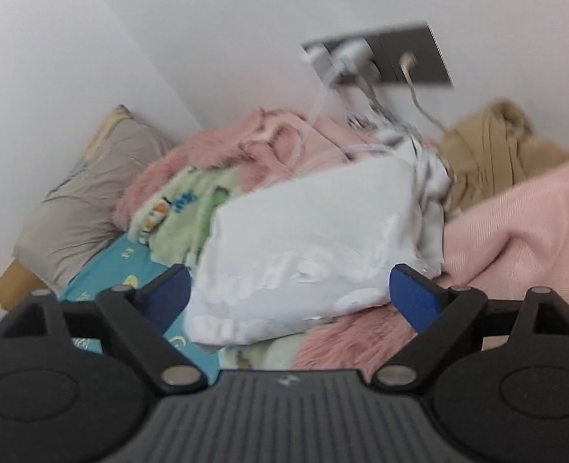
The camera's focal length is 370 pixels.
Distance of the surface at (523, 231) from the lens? approximately 173 mm
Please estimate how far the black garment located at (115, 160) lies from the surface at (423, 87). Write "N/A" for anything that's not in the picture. N/A
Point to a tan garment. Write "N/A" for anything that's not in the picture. (497, 152)
